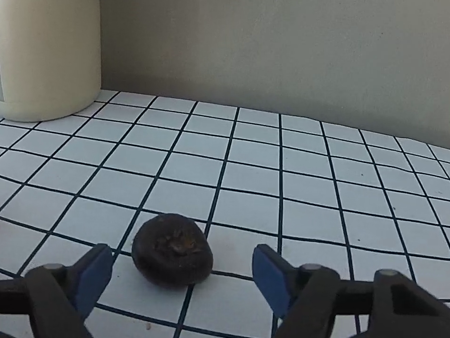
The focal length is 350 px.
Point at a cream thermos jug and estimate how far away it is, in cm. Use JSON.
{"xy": [38, 2], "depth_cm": 27.7}
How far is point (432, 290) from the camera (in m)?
0.18
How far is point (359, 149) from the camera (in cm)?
33.0
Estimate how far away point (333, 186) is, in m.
0.27
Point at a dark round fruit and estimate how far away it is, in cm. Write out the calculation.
Position in the image: (172, 253)
Edges: (133, 260), (206, 241)
Span in pixels = sqrt((206 - 133)^2 + (260 - 241)^2) = 75 px
Actual span: about 4.0 cm
Distance = focal length * actual span / span in pixels = 350 * 4.0 / 75 = 18.7 cm
